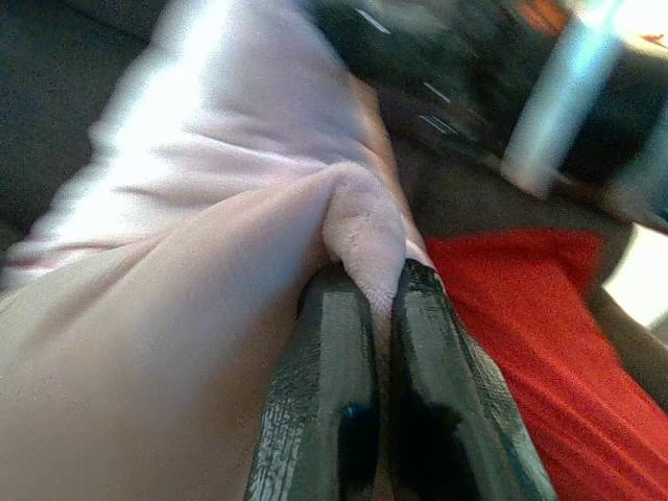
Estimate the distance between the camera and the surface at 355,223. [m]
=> 0.083
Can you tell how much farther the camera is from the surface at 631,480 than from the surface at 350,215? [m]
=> 0.499
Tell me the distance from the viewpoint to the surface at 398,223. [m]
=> 0.086
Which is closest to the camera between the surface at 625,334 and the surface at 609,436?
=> surface at 609,436
